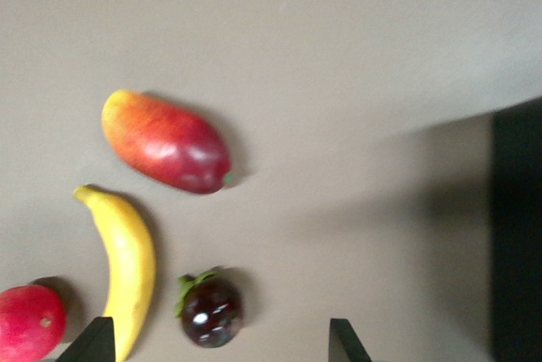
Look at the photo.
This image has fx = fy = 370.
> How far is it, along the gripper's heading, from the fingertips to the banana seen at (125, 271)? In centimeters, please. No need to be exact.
16cm
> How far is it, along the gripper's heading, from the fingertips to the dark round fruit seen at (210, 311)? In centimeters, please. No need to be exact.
14cm
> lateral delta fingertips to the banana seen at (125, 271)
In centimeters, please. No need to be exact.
left: 10cm
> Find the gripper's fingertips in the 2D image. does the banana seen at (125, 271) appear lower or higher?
higher
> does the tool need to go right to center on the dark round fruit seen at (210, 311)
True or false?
false
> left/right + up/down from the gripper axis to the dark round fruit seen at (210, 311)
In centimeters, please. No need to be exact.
left: 2cm, down: 4cm
